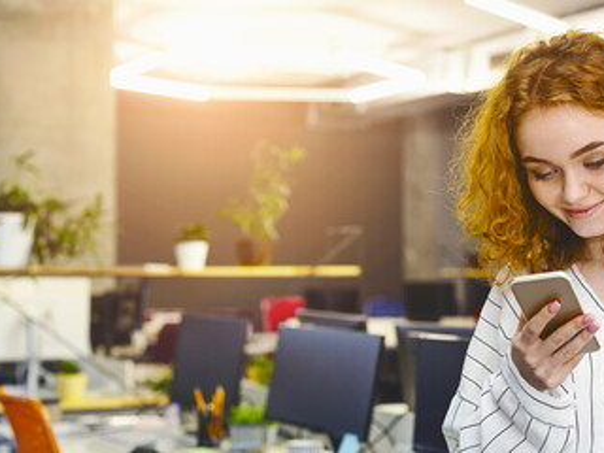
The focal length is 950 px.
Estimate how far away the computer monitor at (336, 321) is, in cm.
366.1
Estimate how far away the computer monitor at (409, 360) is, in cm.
311.5
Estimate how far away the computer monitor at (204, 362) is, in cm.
341.6
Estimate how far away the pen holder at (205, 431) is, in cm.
310.0
